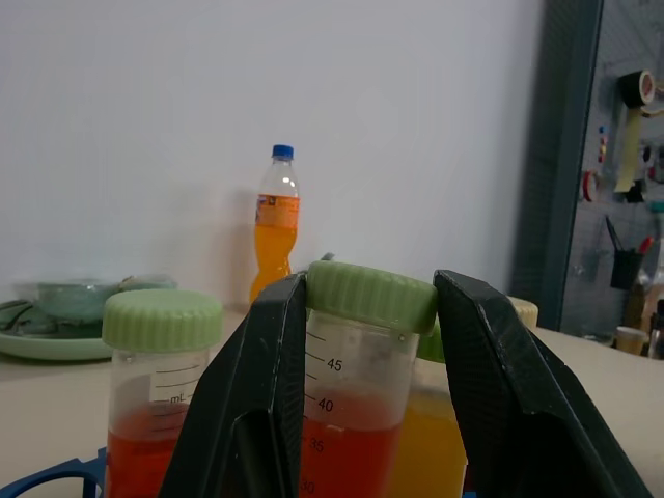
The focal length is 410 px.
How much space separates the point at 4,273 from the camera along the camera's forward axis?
0.459m

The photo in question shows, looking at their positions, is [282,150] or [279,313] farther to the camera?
[282,150]

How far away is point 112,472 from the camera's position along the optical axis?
0.119m

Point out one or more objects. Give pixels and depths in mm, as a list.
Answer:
- red tube (357,405): 105 mm

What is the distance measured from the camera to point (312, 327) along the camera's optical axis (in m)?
0.108

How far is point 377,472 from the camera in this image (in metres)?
0.109

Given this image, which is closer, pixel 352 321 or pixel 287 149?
pixel 352 321

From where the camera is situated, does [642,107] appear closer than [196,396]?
No

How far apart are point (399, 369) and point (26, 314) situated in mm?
439

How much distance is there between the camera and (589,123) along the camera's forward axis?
44.59 inches

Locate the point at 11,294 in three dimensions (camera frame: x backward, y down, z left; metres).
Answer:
(-0.465, 0.049, 0.372)

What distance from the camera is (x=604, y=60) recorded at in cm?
114.6

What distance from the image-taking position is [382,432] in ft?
0.352

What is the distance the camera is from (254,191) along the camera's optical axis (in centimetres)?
65.5

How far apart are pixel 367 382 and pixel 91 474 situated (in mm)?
118

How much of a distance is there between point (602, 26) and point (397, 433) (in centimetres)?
140.7

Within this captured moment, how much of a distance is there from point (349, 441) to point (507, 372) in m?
0.057

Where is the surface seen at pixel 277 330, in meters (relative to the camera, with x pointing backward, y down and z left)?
(-0.075, 0.014, 0.010)
